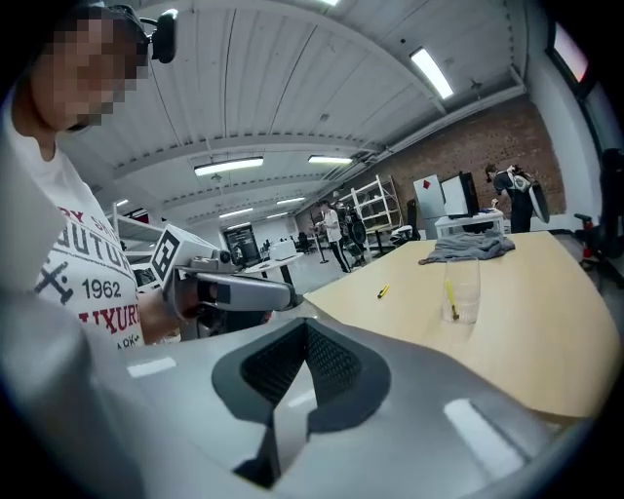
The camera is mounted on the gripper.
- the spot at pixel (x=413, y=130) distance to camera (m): 2.75
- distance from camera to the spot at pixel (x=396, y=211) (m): 3.90
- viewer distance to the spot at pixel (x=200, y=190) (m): 3.32
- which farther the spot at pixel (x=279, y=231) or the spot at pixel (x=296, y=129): spot at pixel (x=279, y=231)
